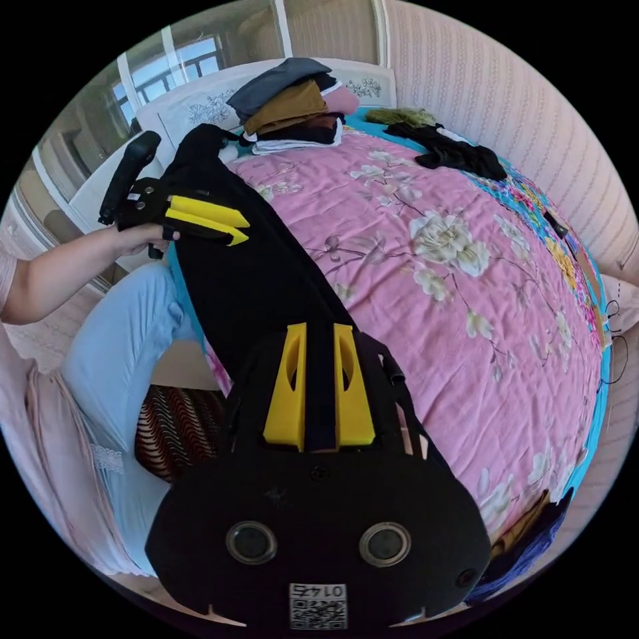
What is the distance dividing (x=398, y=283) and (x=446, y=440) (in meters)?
0.227

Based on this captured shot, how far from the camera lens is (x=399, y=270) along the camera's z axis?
26.9 cm

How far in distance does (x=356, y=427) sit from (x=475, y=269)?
375 mm

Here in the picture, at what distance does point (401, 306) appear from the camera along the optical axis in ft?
0.808

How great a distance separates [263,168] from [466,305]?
623mm

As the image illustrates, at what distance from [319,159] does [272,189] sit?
0.210m

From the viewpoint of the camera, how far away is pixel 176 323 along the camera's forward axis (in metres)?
0.395

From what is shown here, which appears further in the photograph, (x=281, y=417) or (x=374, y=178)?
(x=374, y=178)

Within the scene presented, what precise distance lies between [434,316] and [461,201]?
38.2cm

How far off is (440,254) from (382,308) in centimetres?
17.3

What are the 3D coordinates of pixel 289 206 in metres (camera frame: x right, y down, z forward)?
(-0.064, -0.248, 0.342)

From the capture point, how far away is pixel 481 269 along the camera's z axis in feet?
0.875

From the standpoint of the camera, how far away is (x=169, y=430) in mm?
327

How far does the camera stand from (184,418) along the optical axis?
15.64 inches

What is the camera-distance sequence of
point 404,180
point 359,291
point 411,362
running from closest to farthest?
point 411,362 < point 359,291 < point 404,180

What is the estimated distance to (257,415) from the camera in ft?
0.212

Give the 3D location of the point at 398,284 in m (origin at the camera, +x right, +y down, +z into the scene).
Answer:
(0.116, -0.060, 0.259)

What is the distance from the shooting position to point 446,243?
29.4cm

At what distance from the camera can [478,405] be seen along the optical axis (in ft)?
0.607

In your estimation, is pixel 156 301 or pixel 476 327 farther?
pixel 156 301

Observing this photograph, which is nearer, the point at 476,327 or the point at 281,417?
the point at 281,417

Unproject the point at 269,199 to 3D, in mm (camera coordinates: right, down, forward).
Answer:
(-114, -281, 353)

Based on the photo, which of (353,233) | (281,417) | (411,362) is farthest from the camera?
(353,233)
